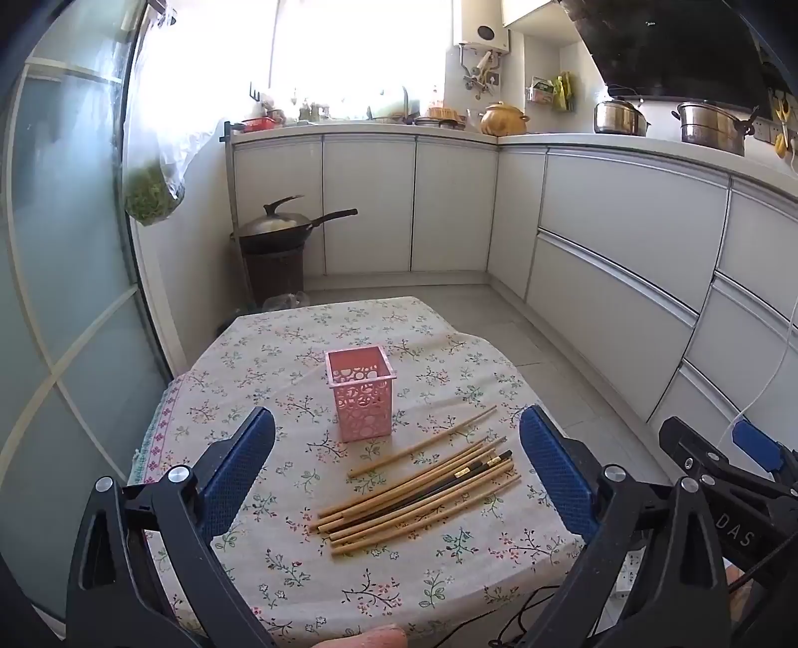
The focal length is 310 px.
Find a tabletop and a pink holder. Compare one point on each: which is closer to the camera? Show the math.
Tabletop: pixel (280, 564), depth ≈ 22.3 cm
Pink holder: pixel (360, 394), depth ≈ 35.0 cm
Depths: 22.3 < 35.0
Answer: tabletop
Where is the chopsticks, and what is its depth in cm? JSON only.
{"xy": [422, 494], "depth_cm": 31.3}
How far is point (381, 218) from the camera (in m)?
1.32
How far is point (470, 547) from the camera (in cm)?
25.1
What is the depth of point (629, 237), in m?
0.63
